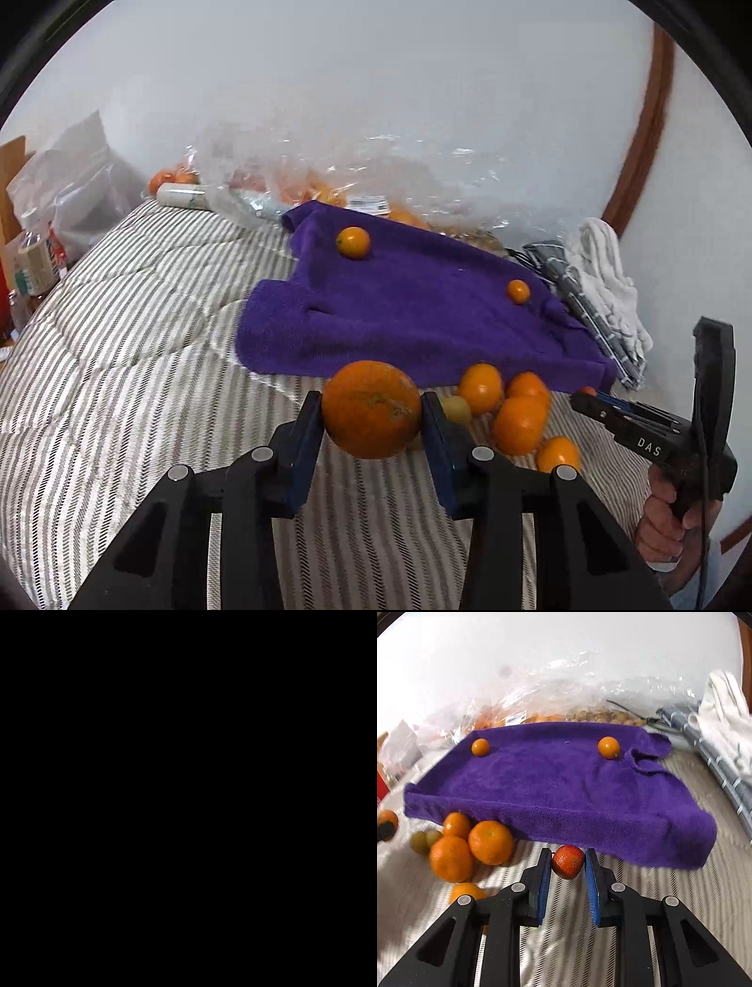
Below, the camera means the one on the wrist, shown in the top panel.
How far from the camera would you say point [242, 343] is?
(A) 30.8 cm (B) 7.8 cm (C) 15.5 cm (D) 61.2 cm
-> (C)
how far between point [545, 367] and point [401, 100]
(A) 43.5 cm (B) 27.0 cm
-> (A)
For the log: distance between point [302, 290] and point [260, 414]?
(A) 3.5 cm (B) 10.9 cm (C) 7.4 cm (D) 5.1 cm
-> (C)
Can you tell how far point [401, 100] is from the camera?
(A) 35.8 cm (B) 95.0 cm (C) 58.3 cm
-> (A)
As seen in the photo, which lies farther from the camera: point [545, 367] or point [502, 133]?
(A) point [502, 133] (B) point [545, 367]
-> (A)
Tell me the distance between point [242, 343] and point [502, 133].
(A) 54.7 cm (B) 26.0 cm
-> (A)
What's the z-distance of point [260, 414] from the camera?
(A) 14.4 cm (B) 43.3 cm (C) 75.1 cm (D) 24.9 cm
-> (A)
